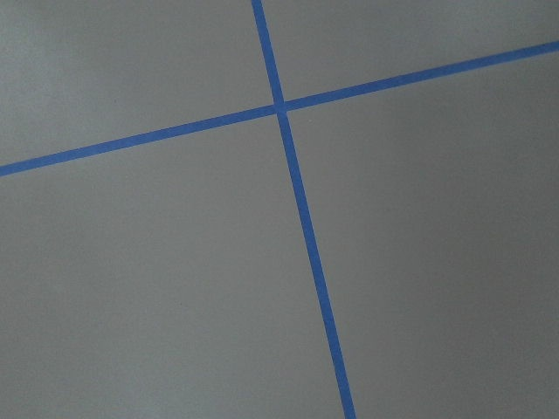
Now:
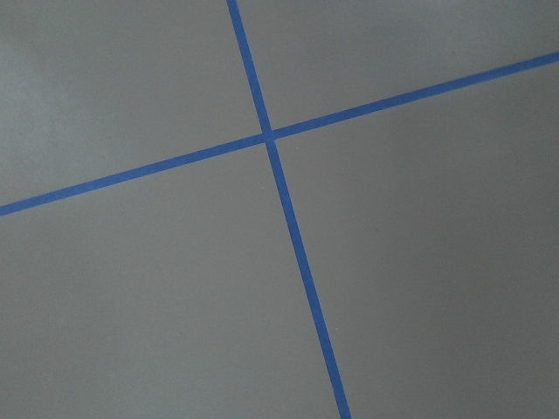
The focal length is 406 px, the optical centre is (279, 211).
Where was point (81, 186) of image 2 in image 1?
[84, 150]
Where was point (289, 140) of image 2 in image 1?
[302, 113]
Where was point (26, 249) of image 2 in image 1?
[25, 212]
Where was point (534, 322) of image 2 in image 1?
[541, 311]
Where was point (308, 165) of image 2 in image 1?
[320, 139]
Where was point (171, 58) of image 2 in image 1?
[182, 21]
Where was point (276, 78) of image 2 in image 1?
[291, 46]
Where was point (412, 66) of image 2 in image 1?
[433, 42]
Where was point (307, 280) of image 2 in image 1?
[313, 258]
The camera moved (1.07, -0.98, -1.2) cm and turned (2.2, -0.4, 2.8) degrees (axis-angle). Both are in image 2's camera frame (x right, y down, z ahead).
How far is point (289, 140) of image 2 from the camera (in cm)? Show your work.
Match in image 1: (302, 113)
Lens distortion: small
Without the rotation = (302, 113) rotated by (-2.2, 0.4, -2.8) degrees = (300, 128)
Parallax in y = 128 - 140 = -12 px
Pixels from centre = 128 - 211 = -83 px
Depth = (focal length * move down - pixels from centre * move ahead) / parallax = (406 * (-0.98) - (-83) * (-1.2)) / (-12) = (-397.88 - 99.6) / (-12) = -497.48 / (-12) = 41.5 cm
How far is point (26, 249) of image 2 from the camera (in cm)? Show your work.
Match in image 1: (25, 212)
Lens distortion: small
Without the rotation = (25, 212) rotated by (-2.2, 0.4, -2.8) degrees = (29, 240)
Parallax in y = 240 - 249 = -9 px, too small to triangulate
Estimated depth: about 41.7 cm
